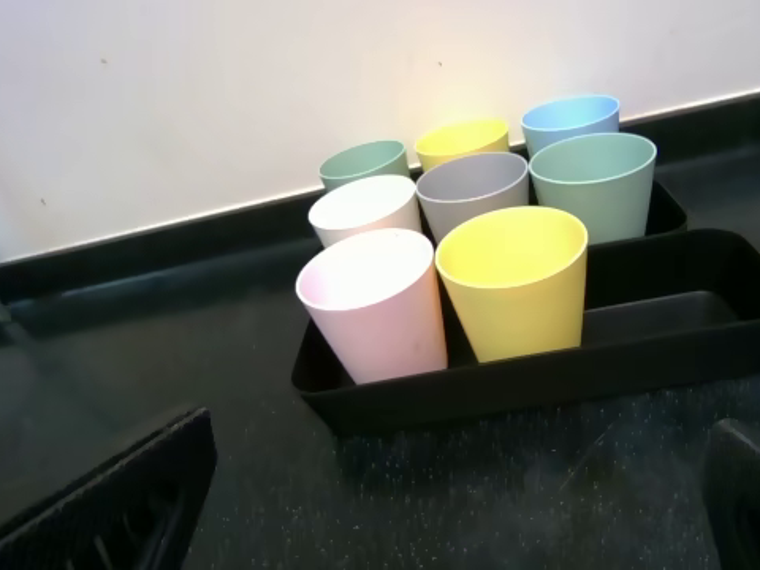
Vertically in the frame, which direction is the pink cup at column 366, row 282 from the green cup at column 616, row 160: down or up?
down
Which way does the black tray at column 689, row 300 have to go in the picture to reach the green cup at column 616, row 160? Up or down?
up
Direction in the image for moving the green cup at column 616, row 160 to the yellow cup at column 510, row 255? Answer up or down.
down
